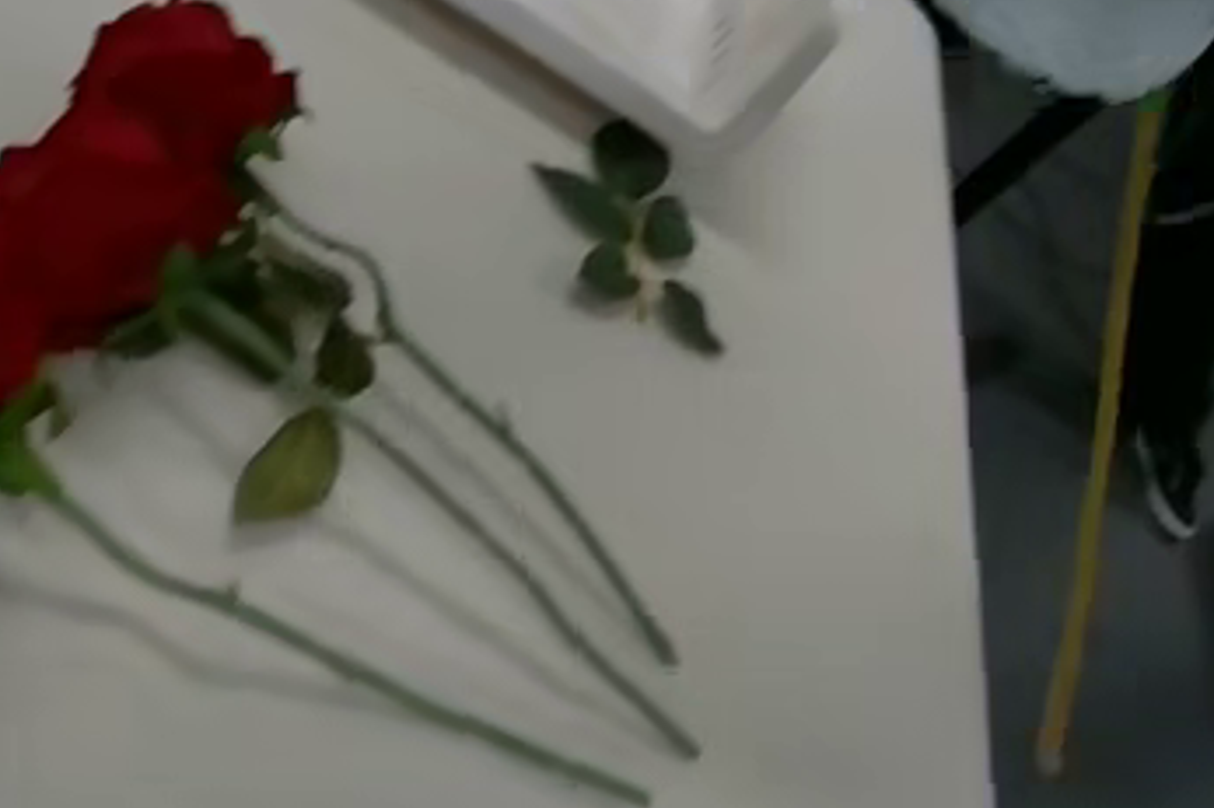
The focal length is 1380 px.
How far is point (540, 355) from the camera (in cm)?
58.8
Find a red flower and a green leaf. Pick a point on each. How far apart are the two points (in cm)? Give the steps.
Red flower: pixel (92, 222), depth ≈ 41.1 cm
Green leaf: pixel (302, 463), depth ≈ 46.3 cm
Offset across the image ≈ 9.5 cm
Depth offset = 46.3 - 41.1 = 5.2 cm
Straight-line distance = √(offset across the image² + depth offset²) = √(9.5² + 5.2²) = 10.8 cm
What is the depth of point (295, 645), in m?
0.437
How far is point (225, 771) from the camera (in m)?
0.400
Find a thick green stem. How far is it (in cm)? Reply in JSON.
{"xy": [225, 603], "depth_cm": 43.1}
